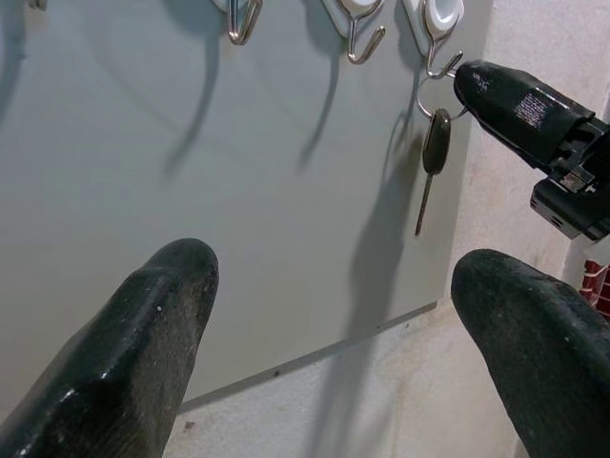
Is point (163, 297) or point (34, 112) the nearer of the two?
point (163, 297)

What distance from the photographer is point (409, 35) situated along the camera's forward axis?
0.705 feet

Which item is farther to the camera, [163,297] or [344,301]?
[344,301]

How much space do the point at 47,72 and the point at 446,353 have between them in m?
0.364

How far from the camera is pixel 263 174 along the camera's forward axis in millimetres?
181

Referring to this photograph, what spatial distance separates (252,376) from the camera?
21.9cm

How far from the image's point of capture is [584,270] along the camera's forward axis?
510 millimetres

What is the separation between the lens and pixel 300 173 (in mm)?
194

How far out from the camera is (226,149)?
0.166 meters

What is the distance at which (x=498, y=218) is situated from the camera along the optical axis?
35.6 centimetres

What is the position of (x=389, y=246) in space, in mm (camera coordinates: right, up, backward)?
(53, -12, -257)

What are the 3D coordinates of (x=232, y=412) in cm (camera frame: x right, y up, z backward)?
(-4.4, -10.4, -21.7)

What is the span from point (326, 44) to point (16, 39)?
12.0 cm

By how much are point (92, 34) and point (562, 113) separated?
0.652 ft

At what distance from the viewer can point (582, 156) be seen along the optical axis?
7.01 inches

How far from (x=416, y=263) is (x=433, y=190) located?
5.5 centimetres
